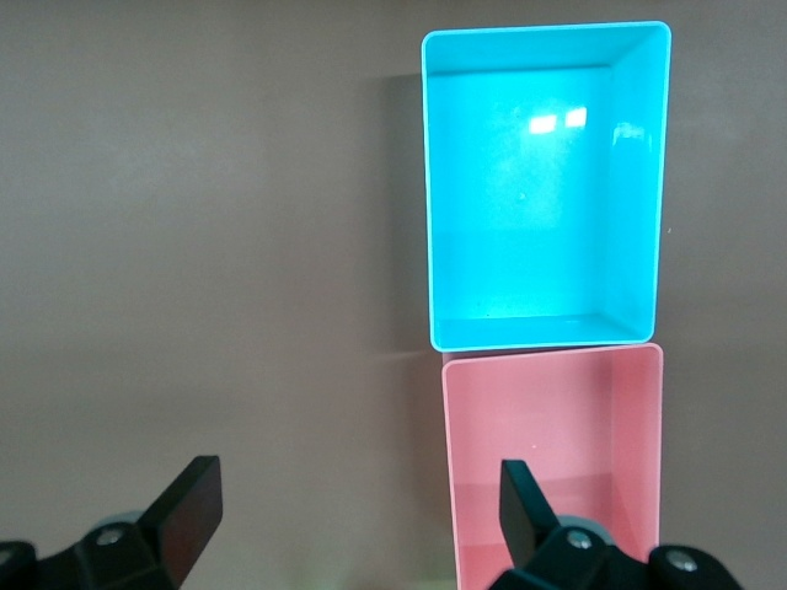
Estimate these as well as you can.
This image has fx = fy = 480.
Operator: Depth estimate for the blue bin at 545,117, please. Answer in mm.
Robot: I'd say 563 millimetres.
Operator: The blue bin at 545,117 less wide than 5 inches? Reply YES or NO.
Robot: NO
